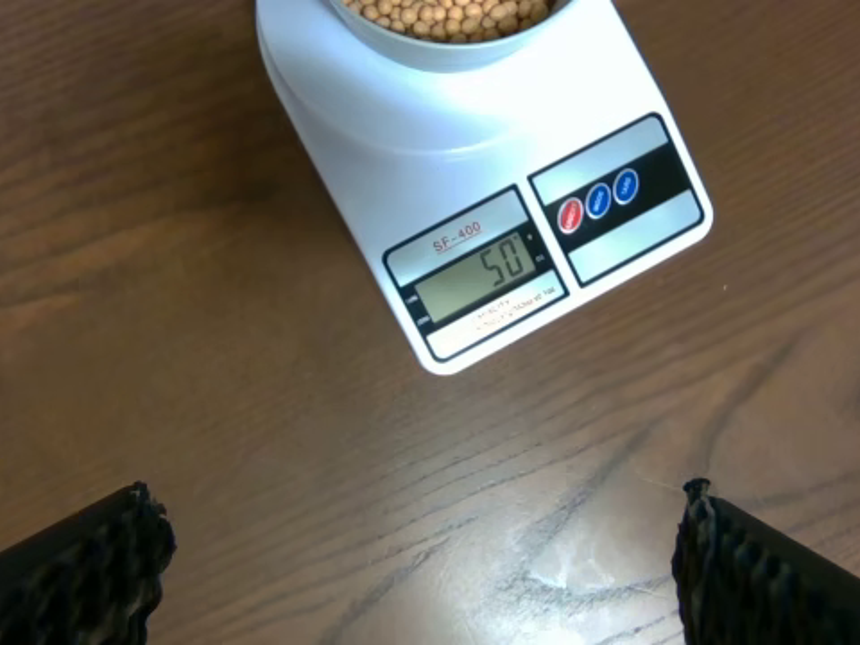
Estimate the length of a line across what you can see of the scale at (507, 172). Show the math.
True span ≈ 15.1 cm
Opposite edges: (333, 200), (630, 42)
Span in pixels = √((630 - 333)² + (200 - 42)²) = 336 px
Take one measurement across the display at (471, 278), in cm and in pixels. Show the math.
True span ≈ 5.1 cm
Opposite edges: (424, 302), (526, 251)
Span in pixels = √((526 - 424)² + (302 - 251)²) = 114 px
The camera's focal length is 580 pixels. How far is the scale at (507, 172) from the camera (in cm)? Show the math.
Depth = focal length × true span / span in pixels = 580 × 15.1 / 336 = 26.1 cm
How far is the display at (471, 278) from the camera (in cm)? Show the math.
Depth = focal length × true span / span in pixels = 580 × 5.1 / 114 = 25.9 cm
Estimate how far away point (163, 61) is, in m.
0.271
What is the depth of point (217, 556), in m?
0.265
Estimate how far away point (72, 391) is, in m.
0.265
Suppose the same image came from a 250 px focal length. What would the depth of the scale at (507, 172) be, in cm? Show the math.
Depth = focal length × true span / span in pixels = 250 × 15.1 / 336 = 11.2 cm
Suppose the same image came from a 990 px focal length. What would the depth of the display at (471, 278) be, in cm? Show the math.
Depth = focal length × true span / span in pixels = 990 × 5.1 / 114 = 44.3 cm
